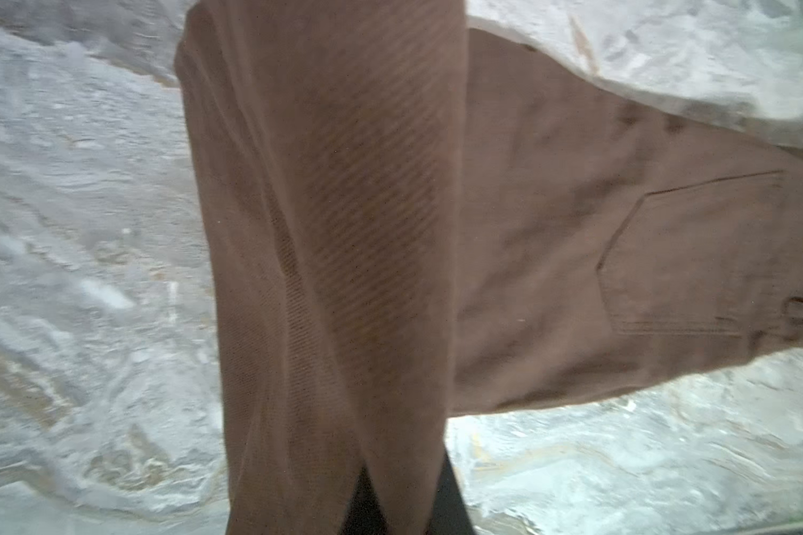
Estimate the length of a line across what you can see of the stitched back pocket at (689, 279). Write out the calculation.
Actual size ≈ 12.1 cm
Opposite edges: (689, 333), (690, 186)
Apparent size = √((690 - 689)² + (333 - 186)²) = 147 px
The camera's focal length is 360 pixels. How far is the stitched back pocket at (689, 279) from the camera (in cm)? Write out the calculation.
Depth = focal length × actual size / apparent size = 360 × 12.1 / 147 = 29.6 cm
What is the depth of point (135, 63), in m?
0.217
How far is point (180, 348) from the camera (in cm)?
24.9
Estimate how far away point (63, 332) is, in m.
0.234
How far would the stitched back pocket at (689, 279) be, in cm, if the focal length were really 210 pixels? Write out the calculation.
Depth = focal length × actual size / apparent size = 210 × 12.1 / 147 = 17.3 cm
